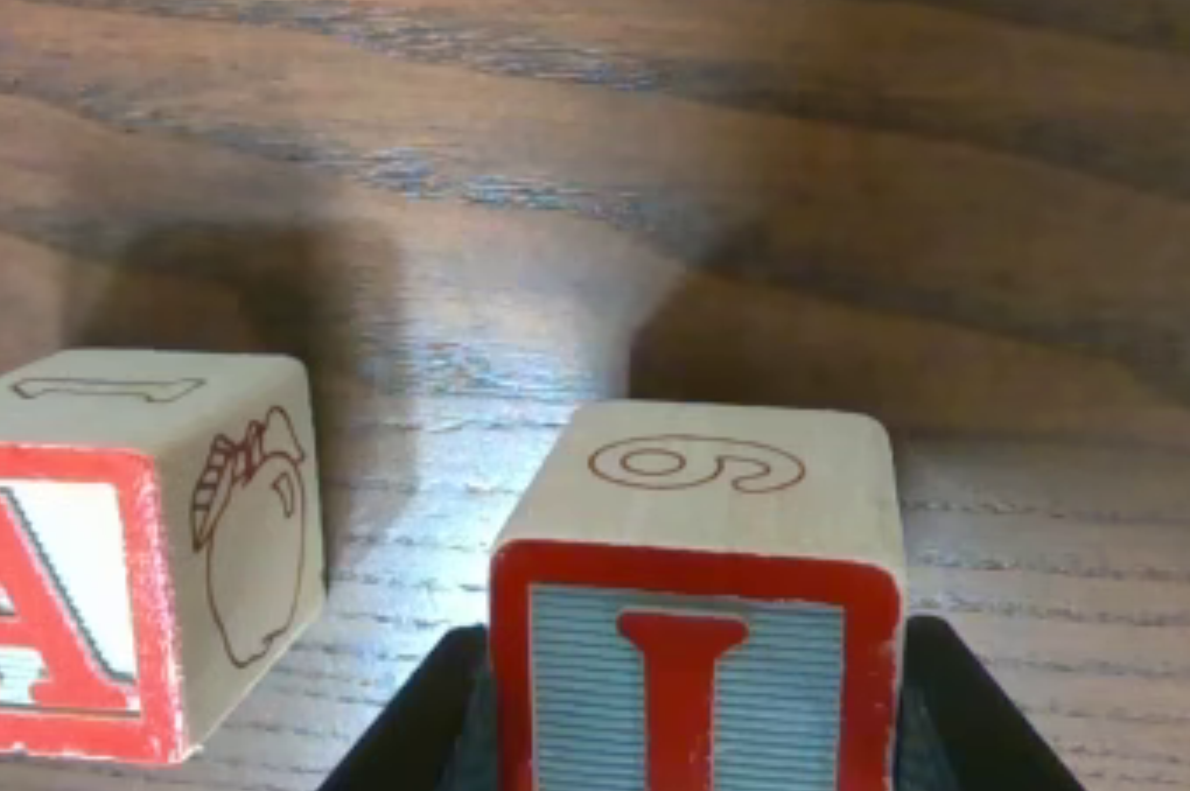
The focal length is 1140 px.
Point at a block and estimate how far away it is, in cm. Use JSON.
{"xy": [82, 505], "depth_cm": 9.6}
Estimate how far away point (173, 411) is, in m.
0.10
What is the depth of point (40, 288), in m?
0.13
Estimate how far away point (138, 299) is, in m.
0.12
